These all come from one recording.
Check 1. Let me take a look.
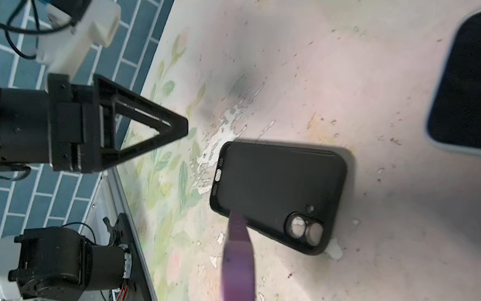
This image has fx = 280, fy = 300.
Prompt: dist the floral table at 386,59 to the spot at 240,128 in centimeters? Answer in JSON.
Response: {"estimate_cm": 15.2}

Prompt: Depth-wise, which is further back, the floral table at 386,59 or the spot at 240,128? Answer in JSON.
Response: {"estimate": "spot at 240,128"}

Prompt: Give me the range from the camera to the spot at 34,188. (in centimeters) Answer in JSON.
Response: {"estimate_cm": 61.8}

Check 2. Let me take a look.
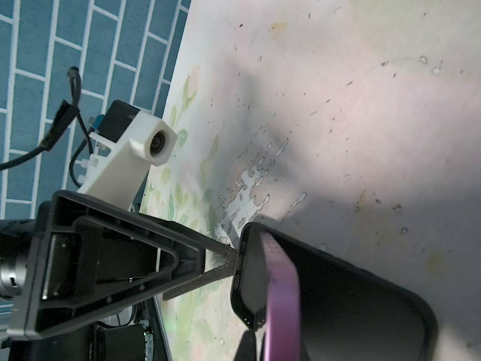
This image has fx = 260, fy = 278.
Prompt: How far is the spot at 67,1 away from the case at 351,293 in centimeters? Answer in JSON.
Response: {"estimate_cm": 54.1}

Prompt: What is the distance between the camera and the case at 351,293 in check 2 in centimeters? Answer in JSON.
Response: {"estimate_cm": 12.8}

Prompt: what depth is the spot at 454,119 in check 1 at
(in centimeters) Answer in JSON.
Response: {"estimate_cm": 15.7}

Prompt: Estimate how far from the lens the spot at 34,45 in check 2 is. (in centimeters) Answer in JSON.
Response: {"estimate_cm": 44.6}

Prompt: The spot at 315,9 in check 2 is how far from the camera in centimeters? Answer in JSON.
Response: {"estimate_cm": 19.7}

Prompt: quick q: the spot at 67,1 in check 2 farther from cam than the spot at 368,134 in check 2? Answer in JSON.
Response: {"estimate": true}

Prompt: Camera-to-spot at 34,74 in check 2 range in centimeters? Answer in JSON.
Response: {"estimate_cm": 46.0}

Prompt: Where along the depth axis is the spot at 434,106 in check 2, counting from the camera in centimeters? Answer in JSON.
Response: {"estimate_cm": 11.6}

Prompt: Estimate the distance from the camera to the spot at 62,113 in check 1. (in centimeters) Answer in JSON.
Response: {"estimate_cm": 18.0}

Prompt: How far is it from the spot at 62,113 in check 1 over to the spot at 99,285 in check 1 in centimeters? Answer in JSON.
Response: {"estimate_cm": 31.1}

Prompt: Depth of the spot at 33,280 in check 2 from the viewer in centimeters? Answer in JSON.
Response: {"estimate_cm": 11.3}

